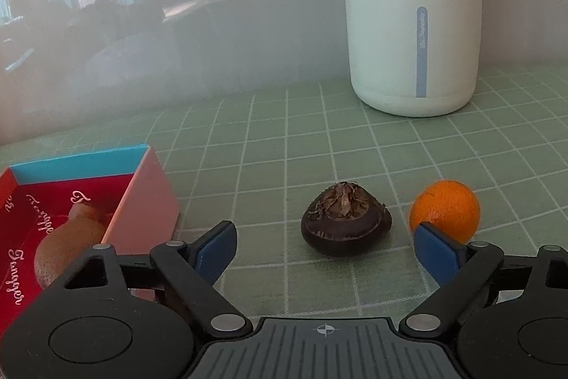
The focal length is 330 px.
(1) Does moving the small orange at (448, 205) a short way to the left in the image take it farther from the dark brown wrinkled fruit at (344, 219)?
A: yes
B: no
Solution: B
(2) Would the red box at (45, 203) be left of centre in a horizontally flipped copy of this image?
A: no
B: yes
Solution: A
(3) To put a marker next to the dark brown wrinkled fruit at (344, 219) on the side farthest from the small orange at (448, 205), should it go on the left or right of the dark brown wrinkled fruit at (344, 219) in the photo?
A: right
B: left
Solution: B
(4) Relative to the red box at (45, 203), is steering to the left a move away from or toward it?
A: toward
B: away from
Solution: A
